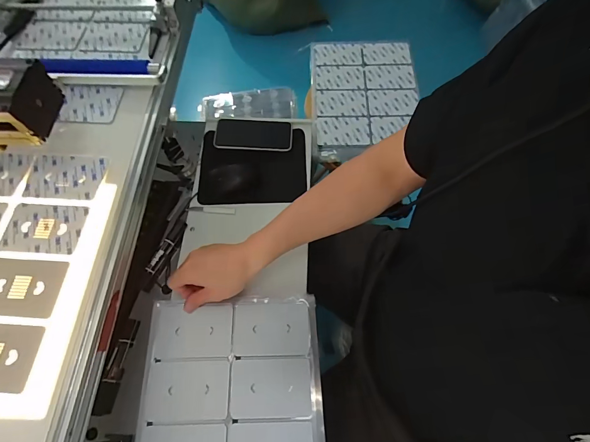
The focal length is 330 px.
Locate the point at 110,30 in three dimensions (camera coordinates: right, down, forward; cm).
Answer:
(-35.4, -36.7, 64.0)

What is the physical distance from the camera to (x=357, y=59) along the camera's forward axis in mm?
836

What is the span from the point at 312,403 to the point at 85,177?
18.62 inches

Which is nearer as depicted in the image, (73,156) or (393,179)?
(393,179)

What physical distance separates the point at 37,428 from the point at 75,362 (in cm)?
6.9

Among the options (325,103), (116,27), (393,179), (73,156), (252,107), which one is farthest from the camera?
(252,107)

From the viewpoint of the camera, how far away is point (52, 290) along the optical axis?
0.429 m

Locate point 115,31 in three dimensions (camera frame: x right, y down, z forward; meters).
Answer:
(-0.341, -0.360, 0.634)

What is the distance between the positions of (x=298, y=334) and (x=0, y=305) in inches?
15.62

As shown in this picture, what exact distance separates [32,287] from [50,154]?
0.212 meters

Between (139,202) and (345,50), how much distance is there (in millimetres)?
635

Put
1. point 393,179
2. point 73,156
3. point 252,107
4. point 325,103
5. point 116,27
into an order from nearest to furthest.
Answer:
point 393,179, point 73,156, point 116,27, point 325,103, point 252,107

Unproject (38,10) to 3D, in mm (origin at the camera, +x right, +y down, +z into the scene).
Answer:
(-499, -409, 648)

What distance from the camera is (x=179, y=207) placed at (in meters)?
0.650

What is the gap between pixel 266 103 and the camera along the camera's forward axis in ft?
3.737

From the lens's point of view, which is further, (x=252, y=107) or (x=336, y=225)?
(x=252, y=107)

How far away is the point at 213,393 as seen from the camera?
48.5 cm

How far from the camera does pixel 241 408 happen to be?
18.80 inches

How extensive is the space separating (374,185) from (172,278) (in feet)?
1.098

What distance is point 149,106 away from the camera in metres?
0.551

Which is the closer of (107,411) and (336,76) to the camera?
(107,411)

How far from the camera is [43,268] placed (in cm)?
44.0

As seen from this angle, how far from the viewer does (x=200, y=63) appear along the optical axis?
1562mm
